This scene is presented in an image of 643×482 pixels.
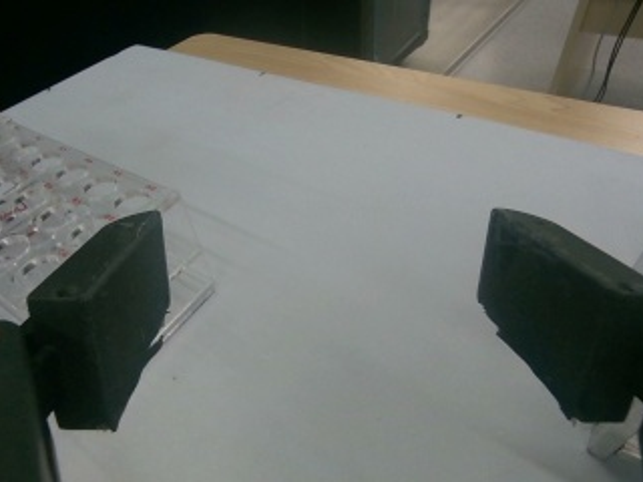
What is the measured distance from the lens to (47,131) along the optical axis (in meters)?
0.379

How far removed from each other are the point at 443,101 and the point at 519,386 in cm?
29.2

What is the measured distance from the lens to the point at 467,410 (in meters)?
0.189

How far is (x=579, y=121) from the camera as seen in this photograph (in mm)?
374

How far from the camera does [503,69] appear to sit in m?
1.883

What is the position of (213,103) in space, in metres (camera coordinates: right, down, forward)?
(-0.099, -0.127, 0.395)

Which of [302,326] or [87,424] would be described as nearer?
[87,424]

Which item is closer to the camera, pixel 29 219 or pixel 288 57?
pixel 29 219

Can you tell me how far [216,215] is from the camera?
287 millimetres

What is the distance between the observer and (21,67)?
2.281 feet

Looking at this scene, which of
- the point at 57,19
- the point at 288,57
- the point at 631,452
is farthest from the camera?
the point at 57,19

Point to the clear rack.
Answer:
(19, 219)

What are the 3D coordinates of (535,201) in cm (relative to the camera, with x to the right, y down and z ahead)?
(13.2, -2.4, 27.8)

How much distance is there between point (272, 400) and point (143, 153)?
9.41 inches

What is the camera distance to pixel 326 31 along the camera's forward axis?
1.385m

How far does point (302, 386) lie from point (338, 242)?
94 mm

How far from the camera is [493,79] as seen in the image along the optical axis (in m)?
1.824

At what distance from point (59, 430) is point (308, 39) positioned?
1397 mm
